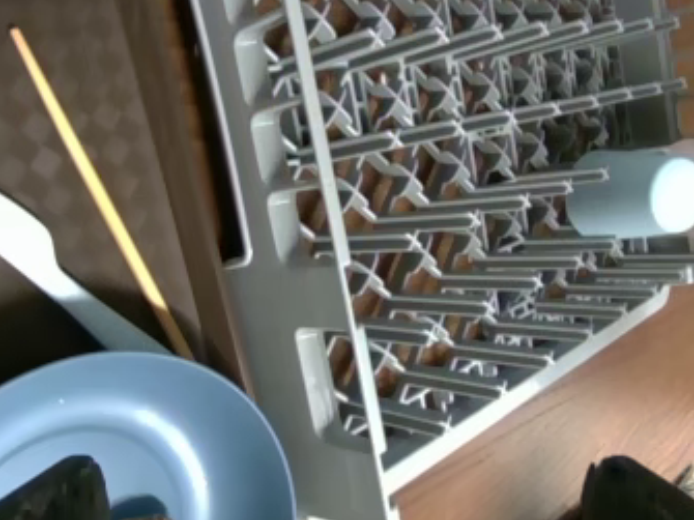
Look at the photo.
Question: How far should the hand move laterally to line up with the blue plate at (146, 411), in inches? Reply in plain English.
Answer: The lateral move that lines the hand up with the blue plate at (146, 411) is 3.9 inches left.

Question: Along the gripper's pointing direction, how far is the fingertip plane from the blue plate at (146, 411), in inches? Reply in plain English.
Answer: Along the tool axis, the blue plate at (146, 411) sits beyond the tool tip by 7.5 inches.

